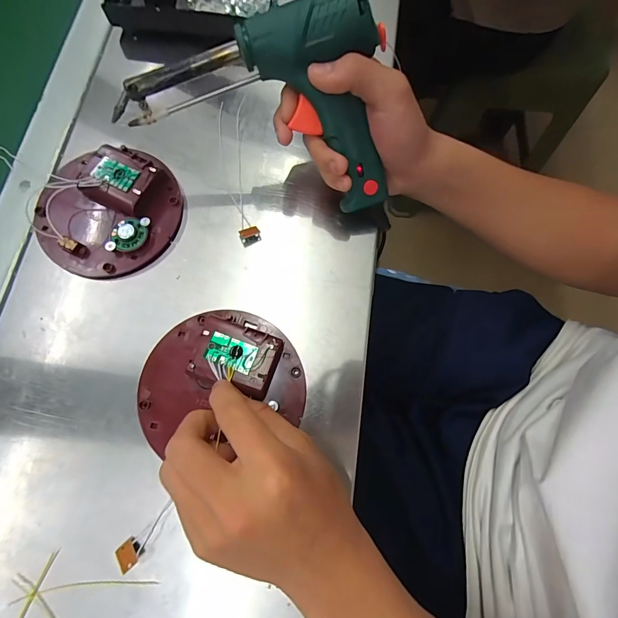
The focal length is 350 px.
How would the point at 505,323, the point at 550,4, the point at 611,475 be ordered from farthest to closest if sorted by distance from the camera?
the point at 550,4 > the point at 505,323 > the point at 611,475

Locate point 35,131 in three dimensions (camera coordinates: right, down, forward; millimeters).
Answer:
(-261, -169, 332)

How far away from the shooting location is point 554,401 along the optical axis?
320mm

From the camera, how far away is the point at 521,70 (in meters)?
0.70

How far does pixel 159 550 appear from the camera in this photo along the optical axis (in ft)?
0.80

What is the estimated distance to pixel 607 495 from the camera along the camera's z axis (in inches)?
8.78

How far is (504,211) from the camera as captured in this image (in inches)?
12.20

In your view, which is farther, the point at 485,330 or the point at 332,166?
the point at 485,330

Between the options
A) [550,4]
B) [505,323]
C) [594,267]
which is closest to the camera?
[594,267]

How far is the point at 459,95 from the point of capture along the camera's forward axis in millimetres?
776

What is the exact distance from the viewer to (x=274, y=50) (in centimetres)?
22.9

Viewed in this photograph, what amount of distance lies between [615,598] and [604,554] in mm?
22

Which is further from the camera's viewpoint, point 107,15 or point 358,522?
point 107,15

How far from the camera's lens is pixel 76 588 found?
0.23 meters

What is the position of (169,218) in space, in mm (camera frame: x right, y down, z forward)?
(-120, -78, 300)

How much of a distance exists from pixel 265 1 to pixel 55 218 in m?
0.31

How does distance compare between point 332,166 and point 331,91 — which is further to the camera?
point 332,166

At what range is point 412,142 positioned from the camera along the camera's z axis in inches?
10.23

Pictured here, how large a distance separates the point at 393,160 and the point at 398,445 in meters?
0.29

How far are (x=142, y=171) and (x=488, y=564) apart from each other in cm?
45.6

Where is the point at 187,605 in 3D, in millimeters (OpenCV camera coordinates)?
(-81, 198, 233)

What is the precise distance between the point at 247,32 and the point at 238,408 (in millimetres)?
239

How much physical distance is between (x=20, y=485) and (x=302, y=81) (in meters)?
0.35
